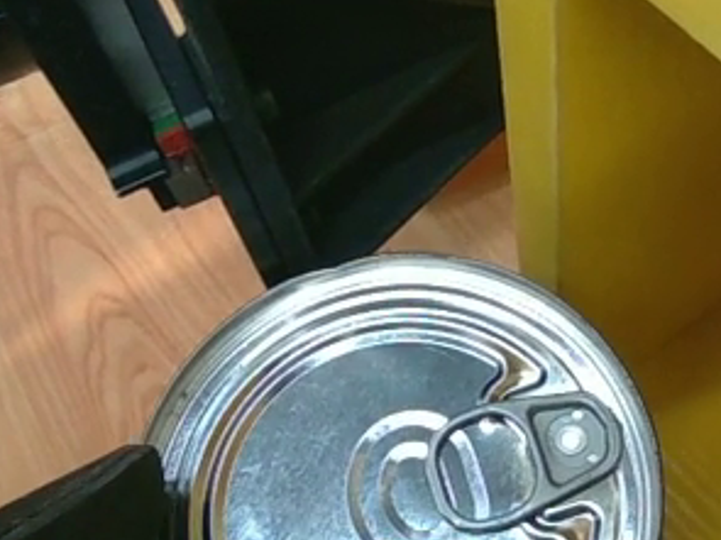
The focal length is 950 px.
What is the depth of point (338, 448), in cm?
14.5
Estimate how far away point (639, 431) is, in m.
0.140
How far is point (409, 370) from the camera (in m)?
0.148
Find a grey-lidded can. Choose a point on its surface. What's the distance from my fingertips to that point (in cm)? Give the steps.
Where the fingertips would meet: at (438, 476), depth ≈ 14.9 cm
Grey-lidded can: at (414, 460), depth ≈ 14.2 cm
Ahead = object depth - fingertip depth = 14.2 - 14.9 = -0.7 cm
Right of the fingertips ≈ -0.3 cm
Down from the fingertips ≈ -0.3 cm
Straight-line distance = √(ahead² + right² + down²) = √((-0.7)² + (-0.3)² + (-0.3)²) = 0.8 cm
